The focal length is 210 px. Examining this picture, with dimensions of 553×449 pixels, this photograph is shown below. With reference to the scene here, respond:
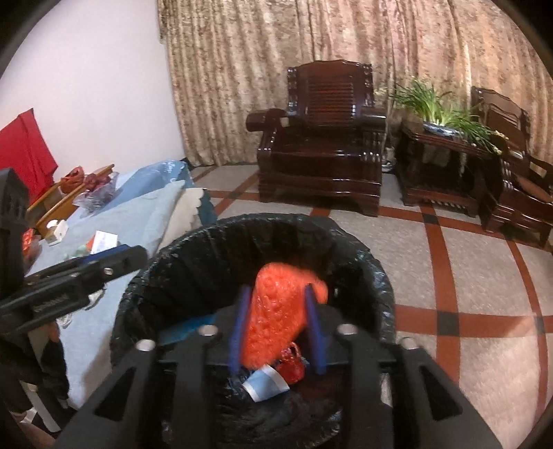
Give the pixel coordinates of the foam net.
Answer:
[277, 311]

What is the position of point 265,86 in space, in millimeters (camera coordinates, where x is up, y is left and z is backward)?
(1466, 102, -1707)

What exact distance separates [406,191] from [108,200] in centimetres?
165.9

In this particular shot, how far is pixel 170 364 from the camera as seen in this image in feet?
0.201

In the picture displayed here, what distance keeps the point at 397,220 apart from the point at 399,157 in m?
0.768

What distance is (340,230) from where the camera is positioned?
28.4 cm

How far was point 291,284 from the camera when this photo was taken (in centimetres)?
12.3

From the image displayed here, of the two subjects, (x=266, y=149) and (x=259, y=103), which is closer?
(x=266, y=149)

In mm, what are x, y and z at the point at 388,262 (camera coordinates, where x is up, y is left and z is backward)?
(-124, -517, -882)

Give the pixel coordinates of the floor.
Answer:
[467,276]

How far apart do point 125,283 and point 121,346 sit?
147mm

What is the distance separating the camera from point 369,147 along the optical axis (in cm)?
102.4

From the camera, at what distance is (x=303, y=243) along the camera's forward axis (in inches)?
12.26

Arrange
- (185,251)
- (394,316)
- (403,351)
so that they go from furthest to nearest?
(185,251) > (394,316) > (403,351)

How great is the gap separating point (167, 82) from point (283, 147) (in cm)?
201.7

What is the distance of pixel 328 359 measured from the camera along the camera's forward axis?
0.065 metres

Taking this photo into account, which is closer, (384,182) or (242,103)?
(384,182)

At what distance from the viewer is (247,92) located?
70.86 inches

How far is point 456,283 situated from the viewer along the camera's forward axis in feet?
2.272
